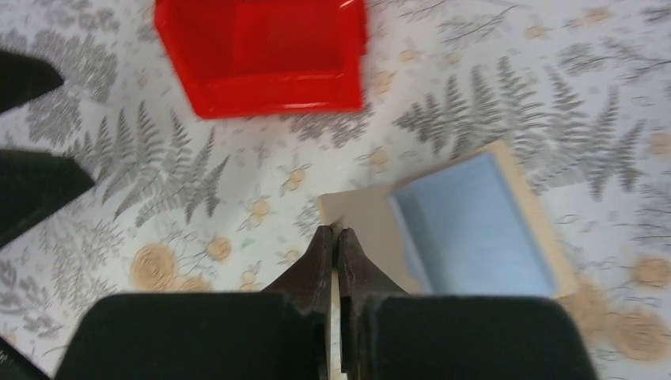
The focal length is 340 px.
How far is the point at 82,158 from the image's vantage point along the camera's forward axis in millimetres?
290

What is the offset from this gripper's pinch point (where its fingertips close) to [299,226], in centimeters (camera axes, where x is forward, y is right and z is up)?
(10.0, -2.8, -0.5)

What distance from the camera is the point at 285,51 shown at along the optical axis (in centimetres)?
26.8

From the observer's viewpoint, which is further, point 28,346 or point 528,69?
point 28,346

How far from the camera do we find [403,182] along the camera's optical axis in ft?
0.789

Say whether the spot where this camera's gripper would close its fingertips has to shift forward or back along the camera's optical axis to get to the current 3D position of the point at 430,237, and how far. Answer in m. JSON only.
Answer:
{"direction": "forward", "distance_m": 0.083}

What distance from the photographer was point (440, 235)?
0.759ft

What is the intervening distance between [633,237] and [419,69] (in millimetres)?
176

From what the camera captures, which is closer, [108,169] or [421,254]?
[421,254]

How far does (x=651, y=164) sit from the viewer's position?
215mm

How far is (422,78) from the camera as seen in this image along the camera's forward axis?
248 mm

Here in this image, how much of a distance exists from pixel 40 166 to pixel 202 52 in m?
0.167

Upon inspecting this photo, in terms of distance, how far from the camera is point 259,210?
25.6 centimetres

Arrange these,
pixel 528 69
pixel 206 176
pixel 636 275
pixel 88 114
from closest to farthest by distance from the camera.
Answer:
pixel 636 275, pixel 528 69, pixel 206 176, pixel 88 114

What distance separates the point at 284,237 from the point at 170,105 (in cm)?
14.9

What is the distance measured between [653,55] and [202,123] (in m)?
0.323

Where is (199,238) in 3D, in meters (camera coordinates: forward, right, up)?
(0.261, -0.107, -0.034)

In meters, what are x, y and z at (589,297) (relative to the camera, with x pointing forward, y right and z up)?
(0.211, 0.156, -0.064)

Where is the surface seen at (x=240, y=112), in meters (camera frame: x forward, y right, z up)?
(0.237, -0.068, 0.056)

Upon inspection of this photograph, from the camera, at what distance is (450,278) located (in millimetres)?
226

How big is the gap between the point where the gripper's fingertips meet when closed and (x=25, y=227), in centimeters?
10.3

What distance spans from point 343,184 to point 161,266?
0.508 ft

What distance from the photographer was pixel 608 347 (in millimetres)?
205

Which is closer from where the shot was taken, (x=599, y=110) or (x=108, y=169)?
(x=599, y=110)

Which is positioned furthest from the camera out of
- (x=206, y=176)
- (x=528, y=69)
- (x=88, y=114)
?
(x=88, y=114)

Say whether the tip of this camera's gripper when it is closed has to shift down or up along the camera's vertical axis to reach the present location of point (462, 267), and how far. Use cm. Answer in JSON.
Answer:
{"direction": "down", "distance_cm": 3.0}

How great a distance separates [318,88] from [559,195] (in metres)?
0.172
